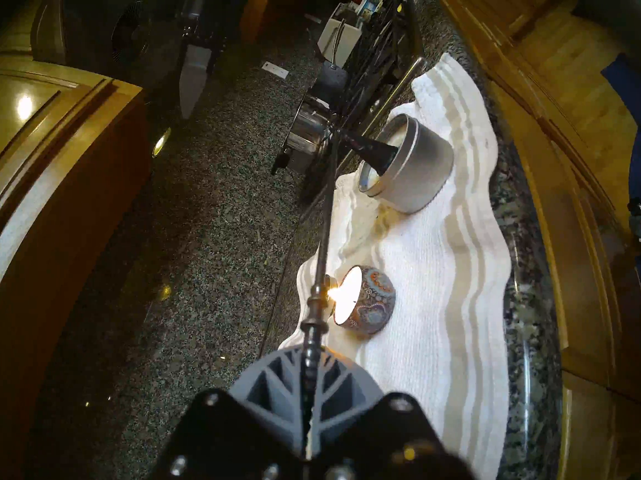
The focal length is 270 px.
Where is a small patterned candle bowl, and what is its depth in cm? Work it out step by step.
Location: (365, 297)
Opposite edges: (351, 330), (372, 267)
Size in the image = √((372 - 351)² + (330 - 267)²) = 66 px
Real size ≈ 5.7 cm
Depth = focal length · real size / size in the image = 270 · 5.7 / 66 = 23.3 cm
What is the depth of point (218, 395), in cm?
7.9
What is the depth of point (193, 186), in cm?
76.1
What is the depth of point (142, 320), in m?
0.60
